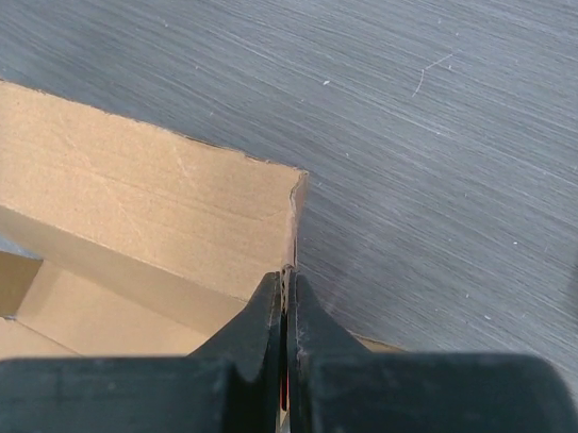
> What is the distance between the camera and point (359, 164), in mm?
367 mm
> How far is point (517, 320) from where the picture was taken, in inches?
12.4 in
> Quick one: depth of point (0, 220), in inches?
9.3 in
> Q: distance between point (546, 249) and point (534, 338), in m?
0.071 m
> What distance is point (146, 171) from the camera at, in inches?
6.7 in
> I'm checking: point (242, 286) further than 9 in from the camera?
No
